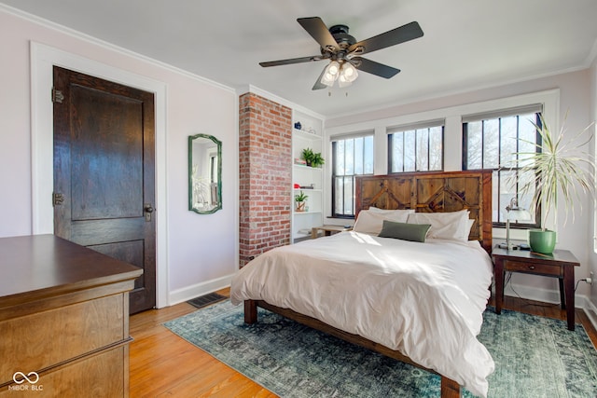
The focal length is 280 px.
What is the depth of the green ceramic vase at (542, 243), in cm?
281.2
